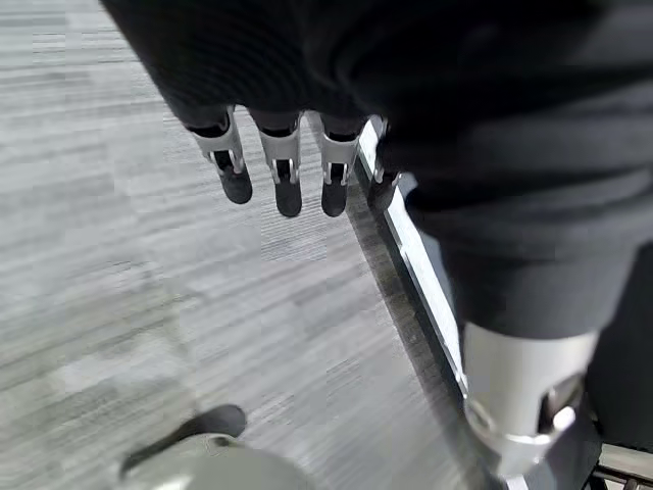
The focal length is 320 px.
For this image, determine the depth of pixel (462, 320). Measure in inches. ~3.0 in
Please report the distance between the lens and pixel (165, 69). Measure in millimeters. ~76 mm
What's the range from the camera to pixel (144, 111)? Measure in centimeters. ~56.5 cm
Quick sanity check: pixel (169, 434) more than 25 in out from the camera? No
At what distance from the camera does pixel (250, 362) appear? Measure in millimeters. ~541 mm
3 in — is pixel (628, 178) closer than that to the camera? Yes
